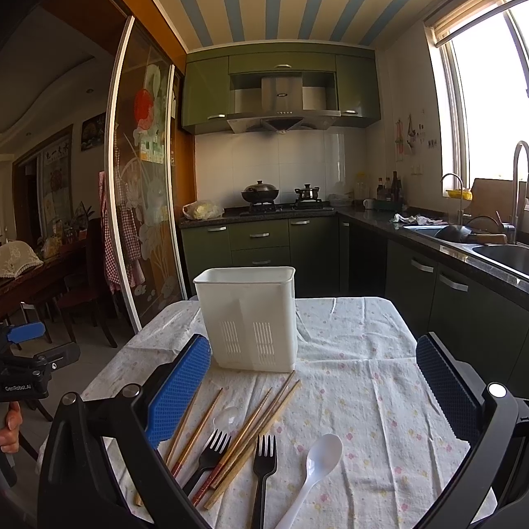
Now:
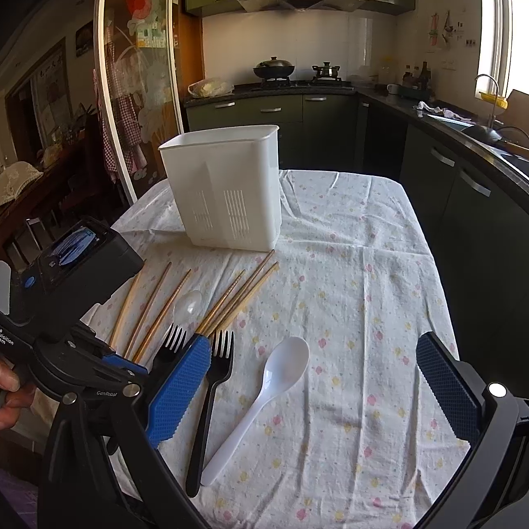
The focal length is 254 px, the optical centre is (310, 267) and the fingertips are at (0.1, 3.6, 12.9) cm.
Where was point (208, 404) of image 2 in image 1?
[261, 493]
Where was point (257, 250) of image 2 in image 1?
[280, 371]
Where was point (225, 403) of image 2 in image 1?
[275, 491]
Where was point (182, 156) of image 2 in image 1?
[216, 291]
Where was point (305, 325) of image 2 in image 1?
[333, 425]
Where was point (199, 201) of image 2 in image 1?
[229, 330]
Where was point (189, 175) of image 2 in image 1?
[222, 308]
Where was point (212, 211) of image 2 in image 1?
[242, 339]
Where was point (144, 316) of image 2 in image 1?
[183, 426]
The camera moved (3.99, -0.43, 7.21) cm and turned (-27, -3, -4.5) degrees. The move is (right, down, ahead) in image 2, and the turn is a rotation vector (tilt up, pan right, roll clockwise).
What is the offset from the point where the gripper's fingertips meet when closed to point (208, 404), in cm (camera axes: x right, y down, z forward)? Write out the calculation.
Same point in image 1: (261, 493)
Lens distortion: too large to triangulate
Estimated depth ≈ 19.1 cm
Right of the camera ≈ -9.2 cm
Down from the camera ≈ 12.3 cm
Offset = (right, down, depth) - fingertips = (-9.2, 12.3, 19.1) - (0.1, 3.6, 12.9) = (-9.3, 8.7, 6.2) cm
Is that point where the fingertips would close? no
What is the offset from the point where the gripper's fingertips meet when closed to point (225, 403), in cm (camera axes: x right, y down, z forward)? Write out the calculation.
Same point in image 1: (275, 491)
Lens distortion: too large to triangulate
Estimated depth ≈ 19.9 cm
Right of the camera ≈ -7.8 cm
Down from the camera ≈ 12.4 cm
Offset = (right, down, depth) - fingertips = (-7.8, 12.4, 19.9) - (0.1, 3.6, 12.9) = (-7.9, 8.8, 7.0) cm
Is that point where the fingertips would close? no
